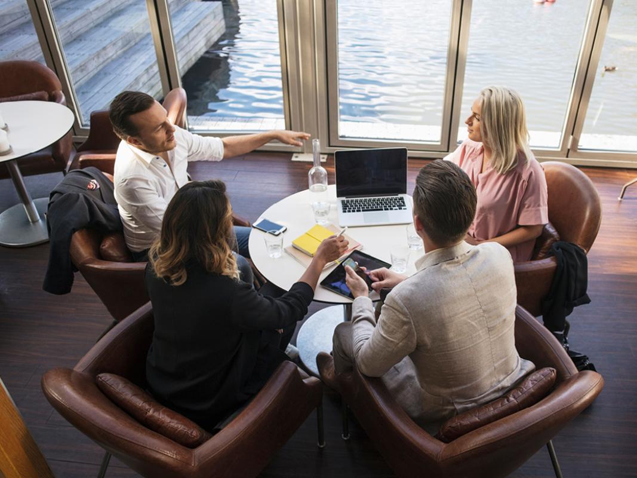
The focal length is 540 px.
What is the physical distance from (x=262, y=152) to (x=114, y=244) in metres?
2.41

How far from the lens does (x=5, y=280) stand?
340cm

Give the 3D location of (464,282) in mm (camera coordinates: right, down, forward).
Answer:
(421, 124, 1559)

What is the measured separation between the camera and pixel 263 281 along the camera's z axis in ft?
8.40

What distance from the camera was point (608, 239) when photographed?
360cm

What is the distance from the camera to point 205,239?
5.61 feet

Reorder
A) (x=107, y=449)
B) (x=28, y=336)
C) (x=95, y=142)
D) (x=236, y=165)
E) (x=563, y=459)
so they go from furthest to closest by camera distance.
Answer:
(x=236, y=165) → (x=95, y=142) → (x=28, y=336) → (x=563, y=459) → (x=107, y=449)

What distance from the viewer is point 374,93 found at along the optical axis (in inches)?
175

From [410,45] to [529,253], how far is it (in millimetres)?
2301

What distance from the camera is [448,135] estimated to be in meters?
4.36

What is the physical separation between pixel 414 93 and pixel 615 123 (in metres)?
1.57

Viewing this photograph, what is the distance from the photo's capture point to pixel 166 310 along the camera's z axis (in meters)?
1.76

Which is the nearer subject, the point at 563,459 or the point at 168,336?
the point at 168,336

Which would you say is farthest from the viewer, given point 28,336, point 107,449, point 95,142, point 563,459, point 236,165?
point 236,165

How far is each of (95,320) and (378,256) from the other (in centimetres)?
177

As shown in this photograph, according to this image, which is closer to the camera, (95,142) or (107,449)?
(107,449)

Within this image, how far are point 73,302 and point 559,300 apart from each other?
8.72ft

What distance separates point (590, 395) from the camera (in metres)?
1.54

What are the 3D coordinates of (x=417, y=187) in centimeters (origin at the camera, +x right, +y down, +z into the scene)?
(30, -16, 165)

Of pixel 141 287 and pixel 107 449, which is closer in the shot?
pixel 107 449

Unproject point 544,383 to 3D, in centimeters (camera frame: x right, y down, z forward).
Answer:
(68, 43, 163)

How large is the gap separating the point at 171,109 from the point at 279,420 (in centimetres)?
235

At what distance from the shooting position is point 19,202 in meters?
4.12
